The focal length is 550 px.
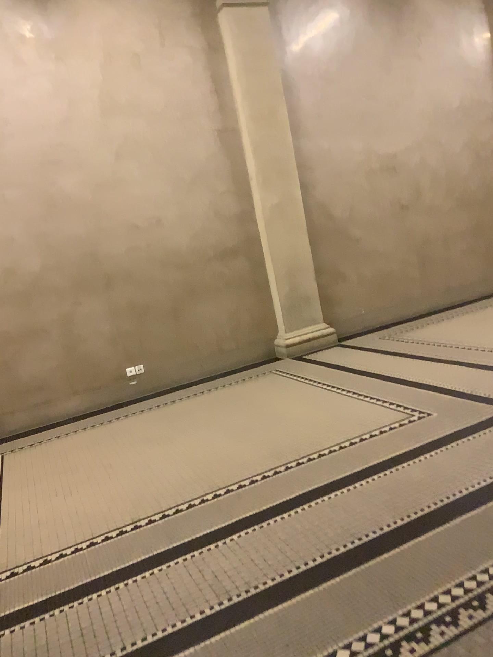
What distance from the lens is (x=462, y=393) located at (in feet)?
13.5

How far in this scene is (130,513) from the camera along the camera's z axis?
3135 millimetres

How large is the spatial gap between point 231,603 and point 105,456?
2.26 m

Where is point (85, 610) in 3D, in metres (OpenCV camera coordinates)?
(-0.67, 1.21, 2.29)

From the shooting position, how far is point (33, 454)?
460cm

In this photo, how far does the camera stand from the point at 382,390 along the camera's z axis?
4.56 metres

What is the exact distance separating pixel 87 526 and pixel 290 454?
4.29 feet

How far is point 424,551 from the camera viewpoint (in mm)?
2254

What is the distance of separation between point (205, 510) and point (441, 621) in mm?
1442

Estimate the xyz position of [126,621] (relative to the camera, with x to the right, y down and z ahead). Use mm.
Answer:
(-473, 1188, 2164)

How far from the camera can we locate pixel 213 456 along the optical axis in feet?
12.4

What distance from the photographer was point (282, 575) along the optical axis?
227 cm

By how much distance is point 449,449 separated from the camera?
3148 millimetres

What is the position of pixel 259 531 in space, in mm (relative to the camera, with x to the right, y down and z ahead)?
(68, 1021, 2656)

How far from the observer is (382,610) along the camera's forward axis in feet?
6.42

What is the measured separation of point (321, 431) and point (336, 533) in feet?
4.58
